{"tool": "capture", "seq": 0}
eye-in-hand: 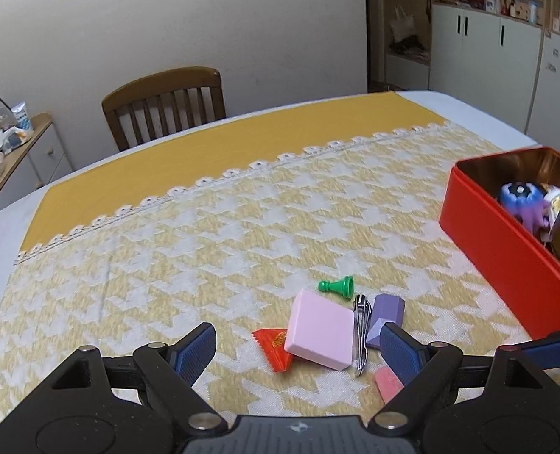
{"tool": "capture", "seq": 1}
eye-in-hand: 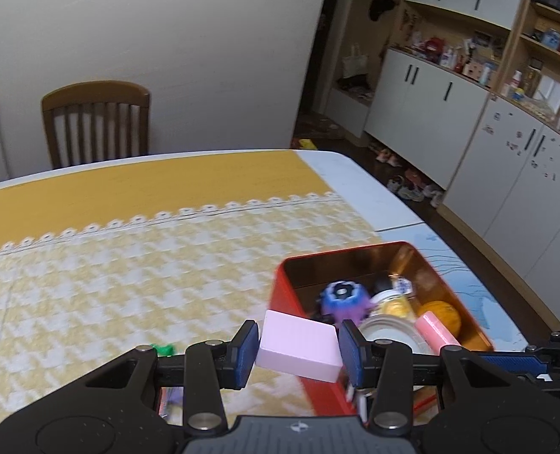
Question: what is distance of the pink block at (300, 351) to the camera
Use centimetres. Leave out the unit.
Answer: 13.2

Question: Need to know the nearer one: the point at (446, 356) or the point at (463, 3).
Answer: point at (446, 356)

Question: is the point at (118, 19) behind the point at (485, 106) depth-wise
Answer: No.

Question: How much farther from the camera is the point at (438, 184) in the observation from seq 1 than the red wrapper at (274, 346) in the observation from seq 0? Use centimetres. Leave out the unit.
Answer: 191.0

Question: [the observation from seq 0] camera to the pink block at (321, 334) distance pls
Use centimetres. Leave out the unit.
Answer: 18.2

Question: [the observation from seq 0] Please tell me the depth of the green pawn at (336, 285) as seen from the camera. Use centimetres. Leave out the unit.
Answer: 22.4

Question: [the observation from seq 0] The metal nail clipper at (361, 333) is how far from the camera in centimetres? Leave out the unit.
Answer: 18.9

